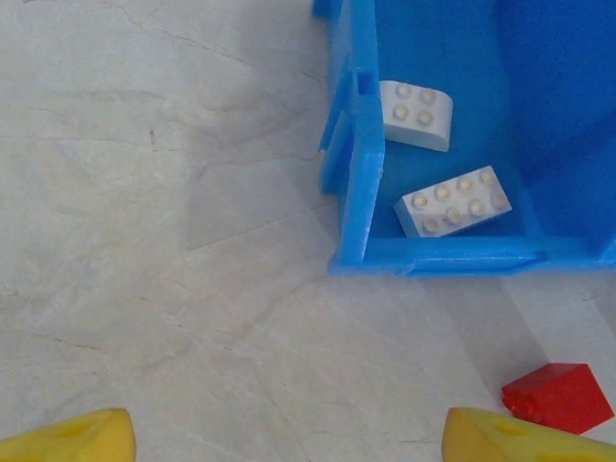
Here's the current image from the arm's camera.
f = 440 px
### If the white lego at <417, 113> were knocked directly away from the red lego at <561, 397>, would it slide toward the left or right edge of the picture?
left

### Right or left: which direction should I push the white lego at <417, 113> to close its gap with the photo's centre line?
left

